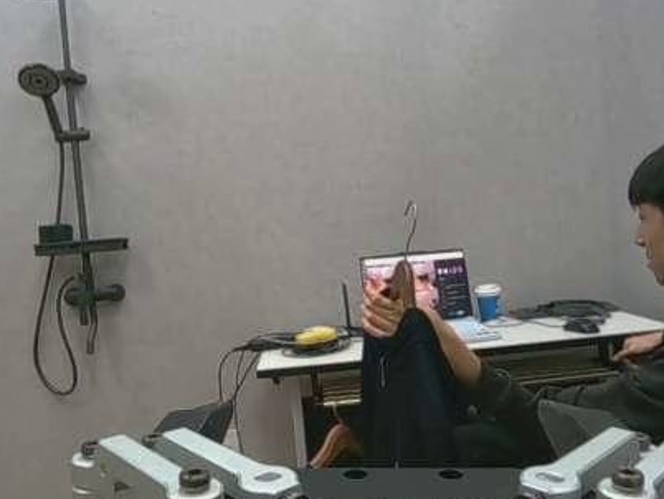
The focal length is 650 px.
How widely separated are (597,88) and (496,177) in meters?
0.48

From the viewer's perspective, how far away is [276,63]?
2206 millimetres

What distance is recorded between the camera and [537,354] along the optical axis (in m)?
1.95

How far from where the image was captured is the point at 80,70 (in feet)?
7.17

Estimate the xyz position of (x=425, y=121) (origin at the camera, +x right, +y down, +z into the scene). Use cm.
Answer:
(32.3, -44.1, 223.0)

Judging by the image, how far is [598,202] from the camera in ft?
7.41

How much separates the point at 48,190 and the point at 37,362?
0.58 m

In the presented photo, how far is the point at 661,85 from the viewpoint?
6.142 feet

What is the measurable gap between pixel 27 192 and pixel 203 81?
0.69 meters

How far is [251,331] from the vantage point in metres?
2.23

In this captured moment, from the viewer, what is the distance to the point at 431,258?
2.08 metres

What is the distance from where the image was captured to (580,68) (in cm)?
224.2

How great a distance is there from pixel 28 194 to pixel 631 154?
1.99m

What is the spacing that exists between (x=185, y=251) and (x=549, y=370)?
123.1cm

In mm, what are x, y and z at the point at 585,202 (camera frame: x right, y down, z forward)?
(898, -167, 2258)

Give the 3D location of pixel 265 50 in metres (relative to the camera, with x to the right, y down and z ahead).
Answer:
(-0.224, -0.671, 2.203)

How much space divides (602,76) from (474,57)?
459 millimetres

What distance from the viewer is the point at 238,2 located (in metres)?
2.19
